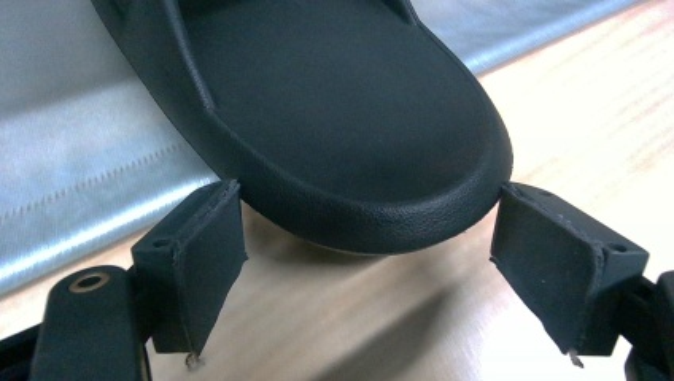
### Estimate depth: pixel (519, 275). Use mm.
85 mm

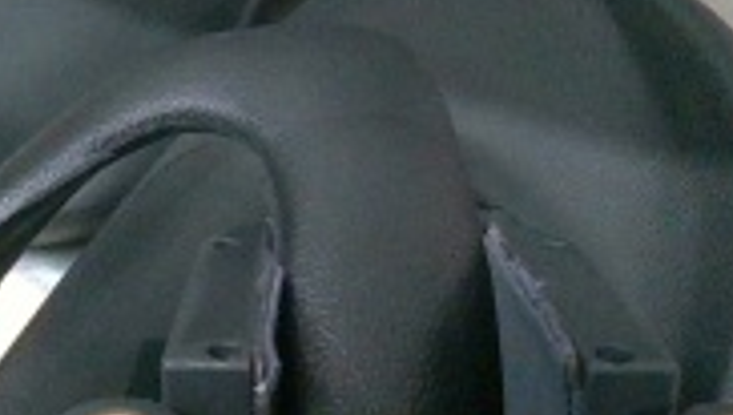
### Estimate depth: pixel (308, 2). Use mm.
196 mm

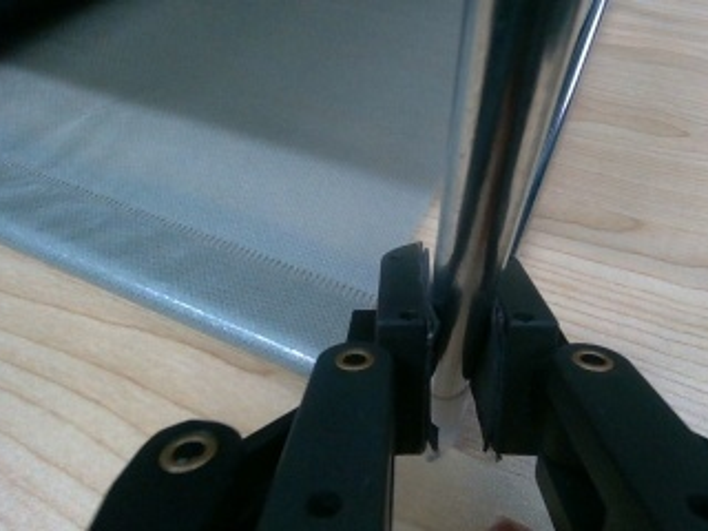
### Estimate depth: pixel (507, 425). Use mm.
76 mm

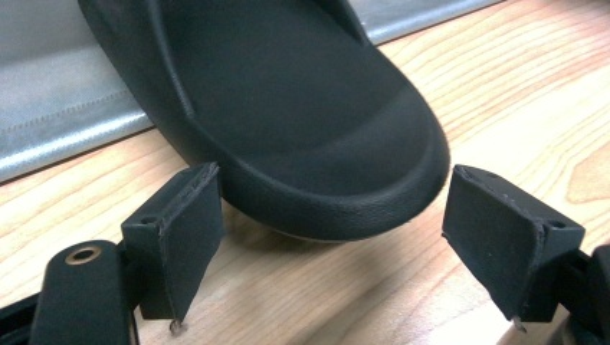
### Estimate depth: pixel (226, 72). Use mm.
123 mm

